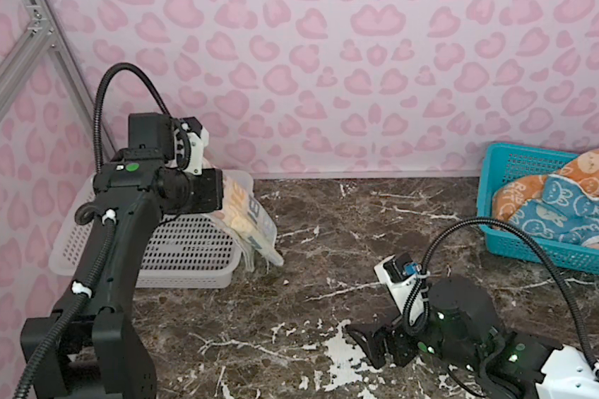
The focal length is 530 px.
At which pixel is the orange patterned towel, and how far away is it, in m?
(595, 172), 1.091 m
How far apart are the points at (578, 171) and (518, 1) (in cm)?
37.5
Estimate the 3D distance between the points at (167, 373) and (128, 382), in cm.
46.7
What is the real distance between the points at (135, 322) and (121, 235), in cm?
49.4
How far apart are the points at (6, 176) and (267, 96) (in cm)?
49.6
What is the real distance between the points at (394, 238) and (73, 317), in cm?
72.8
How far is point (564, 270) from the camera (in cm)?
105.4
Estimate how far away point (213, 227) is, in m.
0.86
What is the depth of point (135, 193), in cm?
60.9
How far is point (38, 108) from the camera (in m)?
0.96
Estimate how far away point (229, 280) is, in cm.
103.5
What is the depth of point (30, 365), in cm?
42.4
